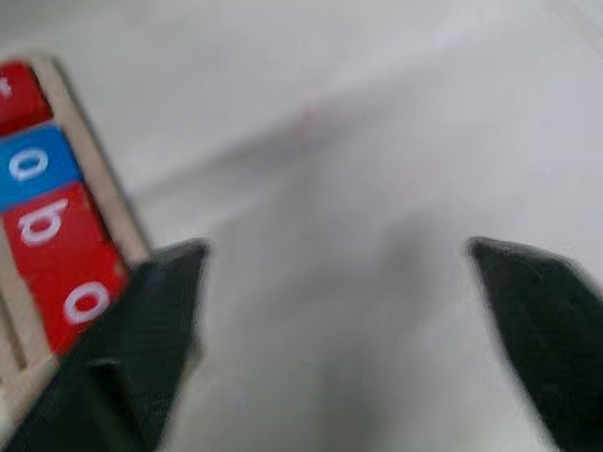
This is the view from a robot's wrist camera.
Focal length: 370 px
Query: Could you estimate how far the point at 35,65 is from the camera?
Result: ~15.3 centimetres
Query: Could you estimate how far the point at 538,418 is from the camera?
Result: ~7.2 centimetres
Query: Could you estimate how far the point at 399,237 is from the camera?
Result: ~14.1 centimetres
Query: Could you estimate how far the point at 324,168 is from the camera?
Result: ~15.3 centimetres
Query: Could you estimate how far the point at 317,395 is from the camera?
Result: ~11.6 centimetres
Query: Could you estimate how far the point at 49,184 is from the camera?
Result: ~12.6 centimetres
